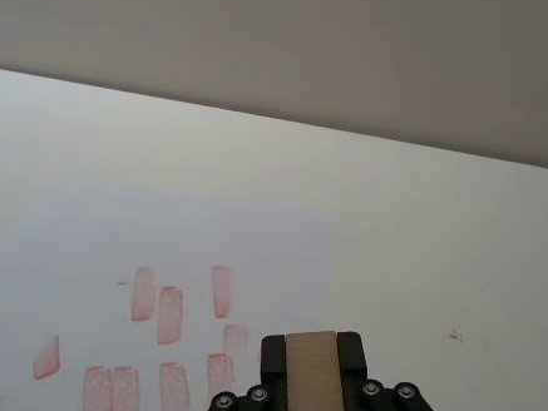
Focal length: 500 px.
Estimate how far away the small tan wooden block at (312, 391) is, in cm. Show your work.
Physical span ≈ 1.6 cm
Opposite edges: (288, 393), (341, 389)
Span in pixels = √((341 - 288)² + (393 - 389)²) = 53 px
Depth = focal length × physical span / span in pixels = 500 × 1.6 / 53 = 15.1 cm
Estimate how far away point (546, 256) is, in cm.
34.2
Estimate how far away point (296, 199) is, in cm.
37.9
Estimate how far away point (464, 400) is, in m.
0.250
